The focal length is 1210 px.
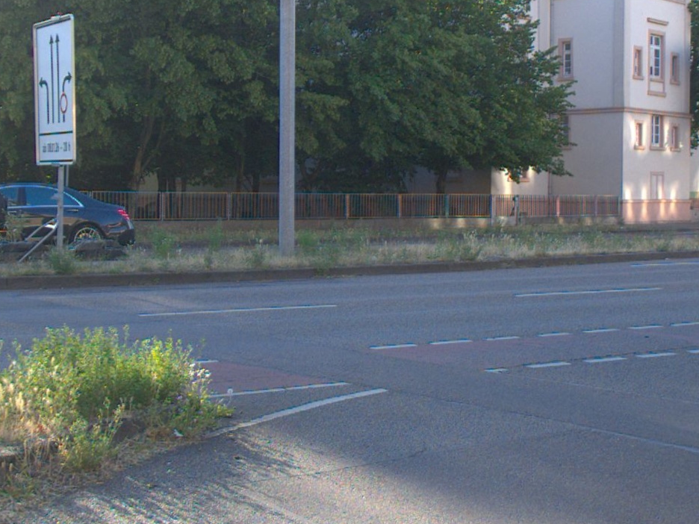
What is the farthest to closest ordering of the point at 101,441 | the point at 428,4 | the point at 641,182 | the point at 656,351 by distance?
the point at 641,182 > the point at 428,4 > the point at 656,351 > the point at 101,441

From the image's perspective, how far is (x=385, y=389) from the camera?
930 cm

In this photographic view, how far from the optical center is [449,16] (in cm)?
4244

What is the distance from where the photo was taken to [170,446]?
725cm

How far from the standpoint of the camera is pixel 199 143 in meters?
39.2

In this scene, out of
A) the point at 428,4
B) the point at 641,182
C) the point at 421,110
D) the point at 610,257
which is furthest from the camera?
the point at 641,182

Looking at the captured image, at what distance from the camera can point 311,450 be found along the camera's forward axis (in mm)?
7331

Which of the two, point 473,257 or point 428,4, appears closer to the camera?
point 473,257

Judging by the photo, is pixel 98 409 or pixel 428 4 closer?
pixel 98 409

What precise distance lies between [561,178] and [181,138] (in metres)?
20.2

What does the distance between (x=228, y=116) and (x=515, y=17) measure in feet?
42.2

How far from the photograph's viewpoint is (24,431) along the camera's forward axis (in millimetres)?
6647

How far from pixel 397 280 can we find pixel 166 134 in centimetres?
2104

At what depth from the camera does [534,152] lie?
44.4 metres

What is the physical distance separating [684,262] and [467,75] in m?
18.2

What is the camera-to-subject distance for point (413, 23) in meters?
38.0

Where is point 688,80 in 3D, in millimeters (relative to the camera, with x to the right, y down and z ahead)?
(15737, -8042, 55641)

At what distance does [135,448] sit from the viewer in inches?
280

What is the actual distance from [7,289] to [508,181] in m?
38.0

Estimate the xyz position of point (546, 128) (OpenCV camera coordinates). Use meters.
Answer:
(7.86, -5.07, 48.04)

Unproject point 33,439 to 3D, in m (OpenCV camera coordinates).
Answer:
(-1.70, 0.91, 6.56)

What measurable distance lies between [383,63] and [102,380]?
31152mm

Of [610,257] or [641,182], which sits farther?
[641,182]
